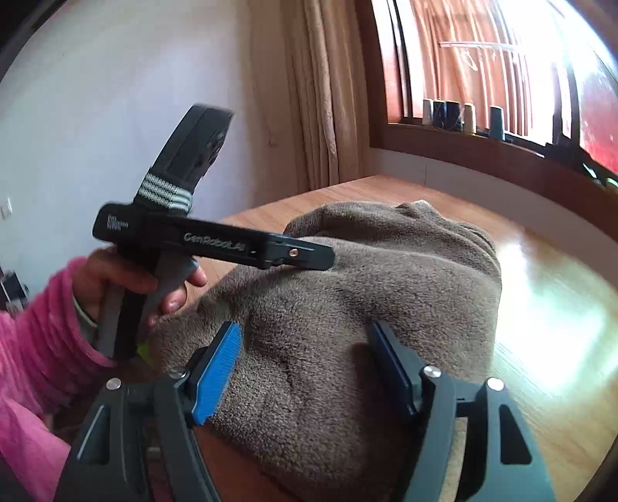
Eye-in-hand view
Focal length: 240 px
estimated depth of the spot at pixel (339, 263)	15 centimeters
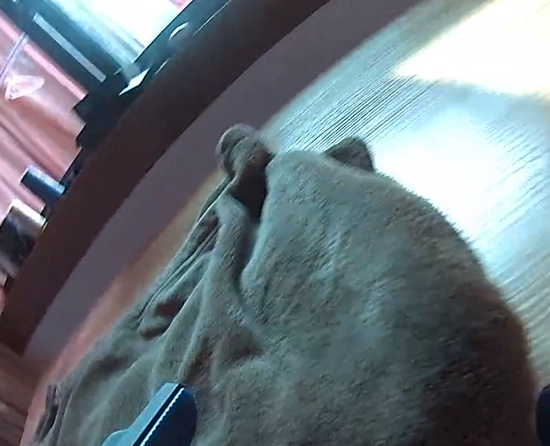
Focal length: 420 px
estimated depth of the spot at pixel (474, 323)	9 centimeters
